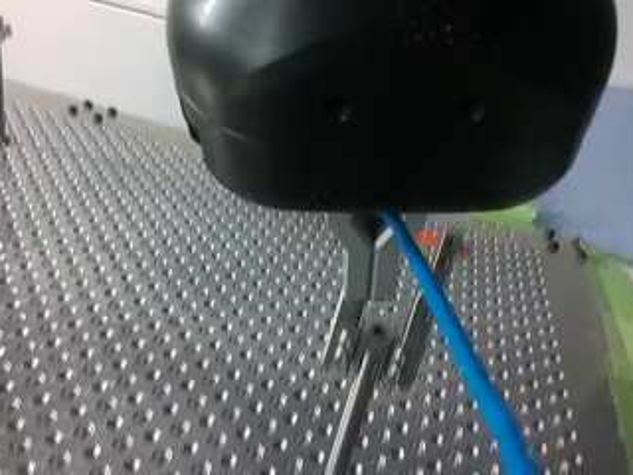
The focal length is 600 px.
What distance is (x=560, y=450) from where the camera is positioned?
342mm

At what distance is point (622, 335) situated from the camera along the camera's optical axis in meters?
0.473

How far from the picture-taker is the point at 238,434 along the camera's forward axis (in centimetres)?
30.6

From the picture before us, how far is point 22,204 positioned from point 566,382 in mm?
421

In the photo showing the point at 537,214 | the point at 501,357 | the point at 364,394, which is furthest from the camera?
the point at 537,214

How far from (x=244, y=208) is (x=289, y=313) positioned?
0.159 m

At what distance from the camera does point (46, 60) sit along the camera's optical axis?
1.045 metres

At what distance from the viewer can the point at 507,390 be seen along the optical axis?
1.253ft

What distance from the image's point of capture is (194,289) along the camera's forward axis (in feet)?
1.361

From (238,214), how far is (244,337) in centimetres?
17.4

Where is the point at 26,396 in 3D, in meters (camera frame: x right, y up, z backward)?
(-0.145, -0.080, -0.302)

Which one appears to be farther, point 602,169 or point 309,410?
point 602,169

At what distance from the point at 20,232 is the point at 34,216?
25 mm

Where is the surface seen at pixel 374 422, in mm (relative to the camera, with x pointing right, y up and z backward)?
(33, -103, -333)

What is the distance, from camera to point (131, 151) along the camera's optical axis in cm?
60.4

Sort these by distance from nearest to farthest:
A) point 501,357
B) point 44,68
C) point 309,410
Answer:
point 309,410
point 501,357
point 44,68

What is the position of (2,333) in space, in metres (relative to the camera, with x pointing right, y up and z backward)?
(-0.176, -0.054, -0.340)

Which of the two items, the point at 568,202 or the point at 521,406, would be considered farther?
the point at 568,202

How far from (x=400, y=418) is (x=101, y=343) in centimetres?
17.7

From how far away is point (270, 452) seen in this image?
301 millimetres

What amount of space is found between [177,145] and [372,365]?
48.9 cm

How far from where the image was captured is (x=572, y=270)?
565 mm

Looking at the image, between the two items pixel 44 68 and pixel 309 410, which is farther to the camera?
pixel 44 68
